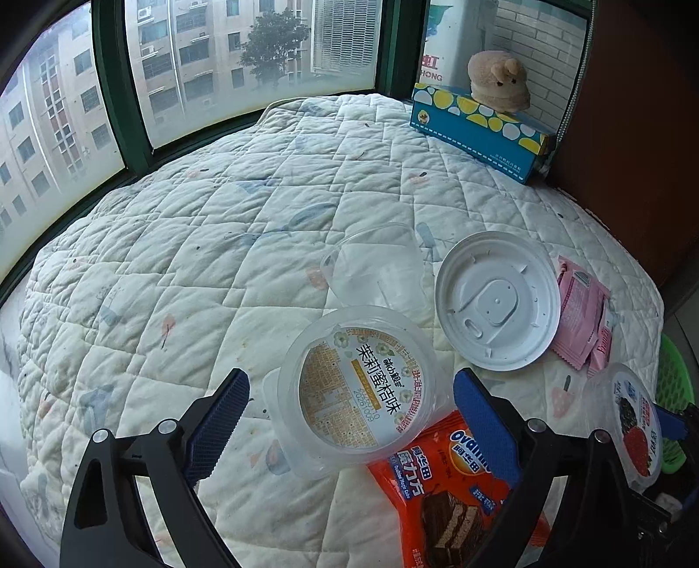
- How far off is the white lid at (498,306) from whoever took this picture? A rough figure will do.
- about 17 cm
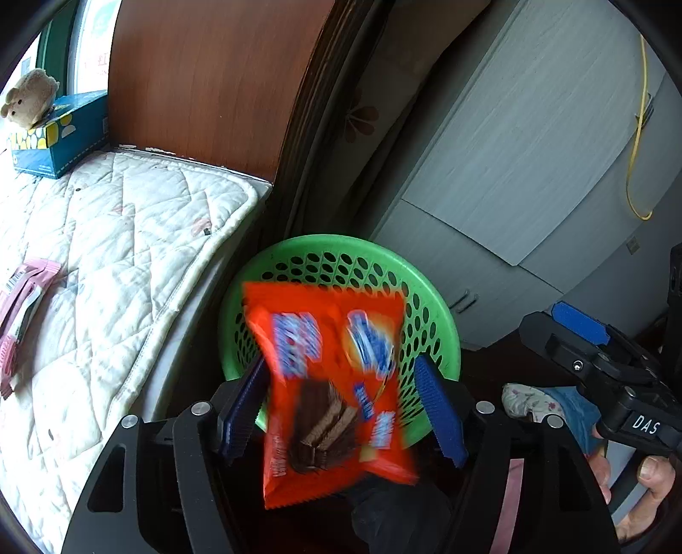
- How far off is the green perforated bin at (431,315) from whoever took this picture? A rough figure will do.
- about 32 cm
